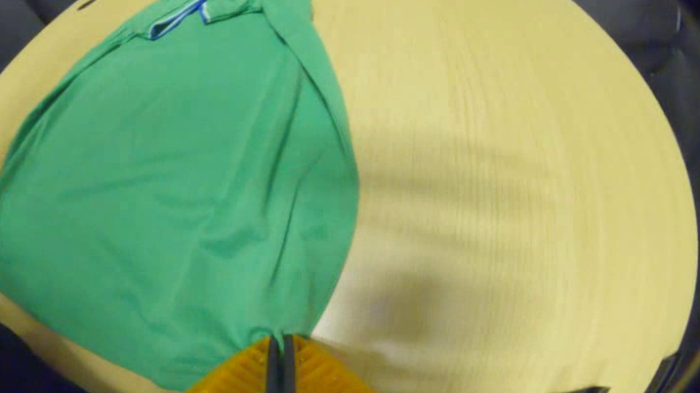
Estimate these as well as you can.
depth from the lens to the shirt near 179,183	0.166 m
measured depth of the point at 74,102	0.200 m
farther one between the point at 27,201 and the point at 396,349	the point at 27,201
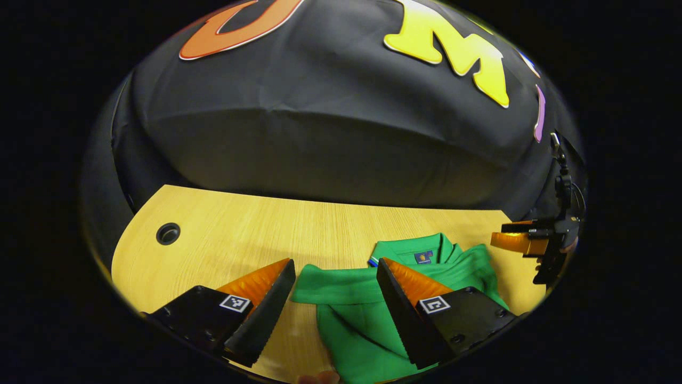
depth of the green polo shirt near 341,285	0.186 m
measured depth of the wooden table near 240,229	0.232 m
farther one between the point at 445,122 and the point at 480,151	the point at 480,151
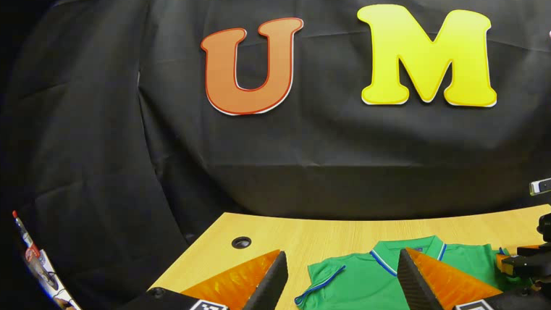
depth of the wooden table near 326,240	0.525 m
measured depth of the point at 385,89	0.467 m
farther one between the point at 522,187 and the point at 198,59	the point at 198,59
